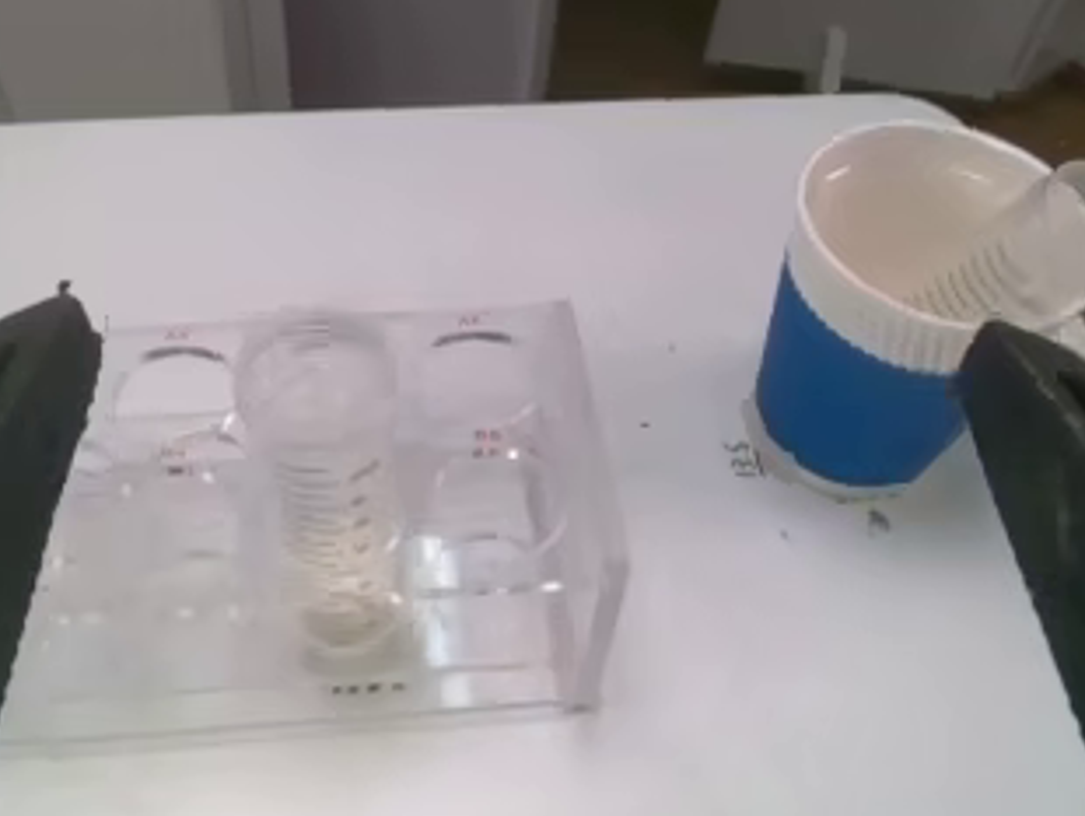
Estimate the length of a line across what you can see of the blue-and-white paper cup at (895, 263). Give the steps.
Real span: about 10.7 cm
Edges: (821, 489), (941, 123)
Span in the image = sqrt((941 - 821)^2 + (489 - 123)^2) = 385 px
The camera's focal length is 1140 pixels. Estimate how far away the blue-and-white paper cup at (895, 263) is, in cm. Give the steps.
Distance from the camera = focal length * real span / span in the image = 1140 * 10.7 / 385 = 31.7 cm
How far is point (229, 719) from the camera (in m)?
0.290
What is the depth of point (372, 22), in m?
1.149
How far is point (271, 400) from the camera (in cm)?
21.4
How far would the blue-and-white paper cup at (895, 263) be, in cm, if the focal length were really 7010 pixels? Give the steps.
Distance from the camera = focal length * real span / span in the image = 7010 * 10.7 / 385 = 194.8 cm
